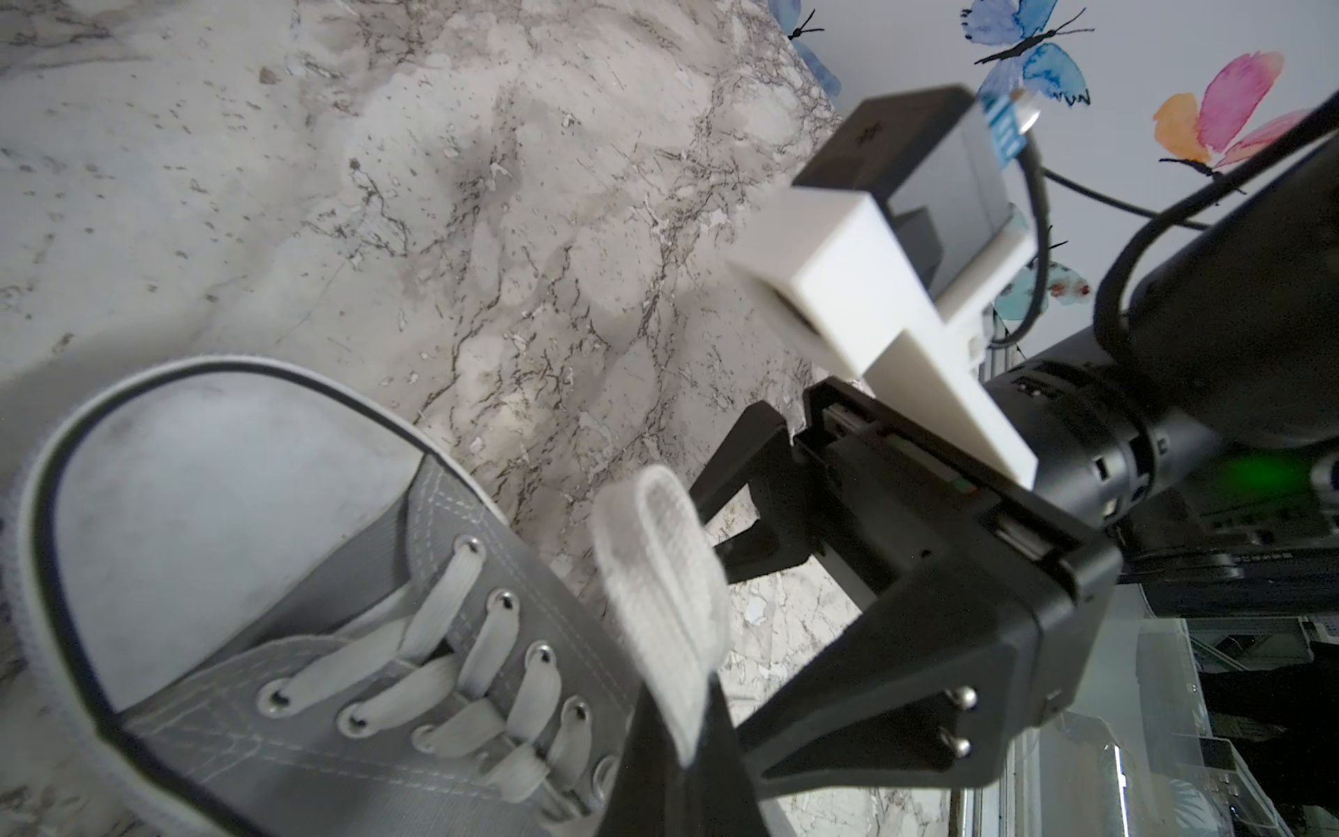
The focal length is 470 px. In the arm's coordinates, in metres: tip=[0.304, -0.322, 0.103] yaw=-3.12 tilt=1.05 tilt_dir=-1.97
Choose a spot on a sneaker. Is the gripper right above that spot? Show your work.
Sneaker: at (314, 658)
Spot straight below the gripper: (528, 682)
Error right in the picture ≈ -0.062 m
Error up in the picture ≈ 0.006 m
Picture right, in the arm's axes = (cos(yaw), sin(yaw)) = (cos(-3.12), sin(-3.12)) = (-1.000, -0.022)
Picture up, in the arm's axes = (-sin(yaw), cos(yaw)) = (0.022, -1.000)
Move = error right · picture right + error up · picture up = -0.062 · (-1.000, -0.022) + 0.006 · (0.022, -1.000) = (0.062, -0.005) m
New position = tip + move = (0.304, -0.322) + (0.062, -0.005) = (0.366, -0.327) m
Length of the move = √(0.062² + (-0.005)²) = 0.062 m
Lined up (within 0.02 m)? 0.062 ≥ 0.02, so no
